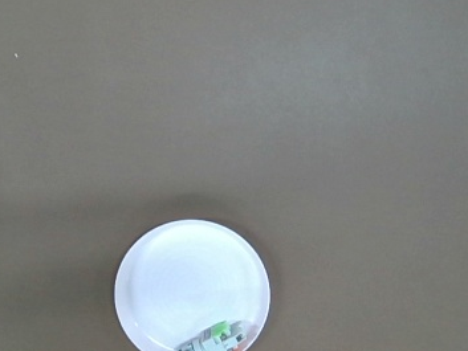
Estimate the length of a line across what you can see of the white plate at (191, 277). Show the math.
Real size ≈ 18.4 cm
Opposite edges: (116, 295), (269, 295)
Apparent size = 269 - 116 = 153 px
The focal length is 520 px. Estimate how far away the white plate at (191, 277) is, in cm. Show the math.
Distance = focal length × real size / apparent size = 520 × 18.4 / 153 = 62.5 cm
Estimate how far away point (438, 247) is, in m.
0.614
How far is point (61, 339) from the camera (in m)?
0.633
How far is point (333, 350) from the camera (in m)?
0.629
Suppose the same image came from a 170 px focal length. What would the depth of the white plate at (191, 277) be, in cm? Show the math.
Distance = focal length × real size / apparent size = 170 × 18.4 / 153 = 20.4 cm
